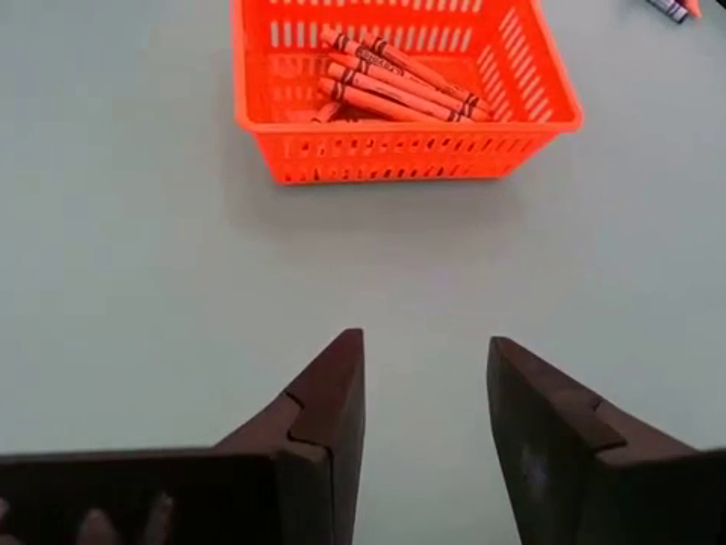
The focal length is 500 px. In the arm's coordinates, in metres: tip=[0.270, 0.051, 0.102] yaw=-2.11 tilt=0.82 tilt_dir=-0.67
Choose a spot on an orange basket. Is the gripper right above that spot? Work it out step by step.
Orange basket: pixel (480, 40)
Spot straight below the gripper: (372, 430)
Error right in the image ≈ 0.057 m
Error up in the image ≈ 0.216 m
Image right, in the arm's axes = (cos(yaw), sin(yaw)) = (cos(-2.11), sin(-2.11)) = (-0.513, -0.858)
Image up, in the arm's axes = (-sin(yaw), cos(yaw)) = (0.858, -0.513)
Move = error right * image right + error up * image up = 0.057 * (-0.513, -0.858) + 0.216 * (0.858, -0.513) = (0.156, -0.160) m
New position = tip + move = (0.270, 0.051) + (0.156, -0.160) = (0.426, -0.109) m
Length of the move = sqrt(0.156^2 + (-0.160)^2) = 0.223 m
Lined up (within 0.02 m)? 0.223 >= 0.02, so no
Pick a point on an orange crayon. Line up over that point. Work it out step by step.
Orange crayon: pixel (386, 50)
Spot straight below the gripper: (372, 430)
Error right in the image ≈ 0.002 m
Error up in the image ≈ 0.196 m
Image right, in the arm's axes = (cos(yaw), sin(yaw)) = (cos(-2.11), sin(-2.11)) = (-0.513, -0.858)
Image up, in the arm's axes = (-sin(yaw), cos(yaw)) = (0.858, -0.513)
Move = error right * image right + error up * image up = 0.002 * (-0.513, -0.858) + 0.196 * (0.858, -0.513) = (0.167, -0.102) m
New position = tip + move = (0.270, 0.051) + (0.167, -0.102) = (0.437, -0.051) m
Length of the move = sqrt(0.167^2 + (-0.102)^2) = 0.196 m
Lined up before the move (within 0.02 m)? 0.196 >= 0.02, so no
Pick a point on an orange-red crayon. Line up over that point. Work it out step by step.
Orange-red crayon: pixel (342, 93)
Spot straight below the gripper: (372, 430)
Error right in the image ≈ -0.020 m
Error up in the image ≈ 0.163 m
Image right, in the arm's axes = (cos(yaw), sin(yaw)) = (cos(-2.11), sin(-2.11)) = (-0.513, -0.858)
Image up, in the arm's axes = (-sin(yaw), cos(yaw)) = (0.858, -0.513)
Move = error right * image right + error up * image up = -0.020 * (-0.513, -0.858) + 0.163 * (0.858, -0.513) = (0.150, -0.066) m
New position = tip + move = (0.270, 0.051) + (0.150, -0.066) = (0.420, -0.015) m
Length of the move = sqrt(0.150^2 + (-0.066)^2) = 0.164 m
Lined up before the move (within 0.02 m)? 0.164 >= 0.02, so no
